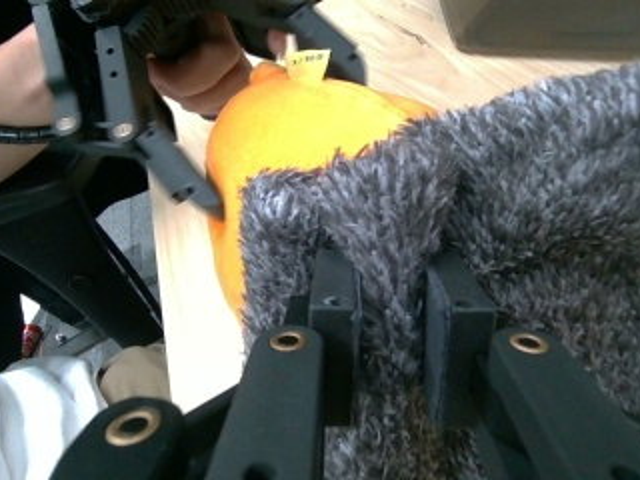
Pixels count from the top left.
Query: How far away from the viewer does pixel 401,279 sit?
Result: Close to 3 in.
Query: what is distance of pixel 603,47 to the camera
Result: Maybe 10 in.
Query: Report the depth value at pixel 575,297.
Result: It's about 4 in away.
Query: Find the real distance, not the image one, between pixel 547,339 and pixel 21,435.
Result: ~14 in
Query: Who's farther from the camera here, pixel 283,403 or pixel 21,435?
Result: That would be pixel 21,435.
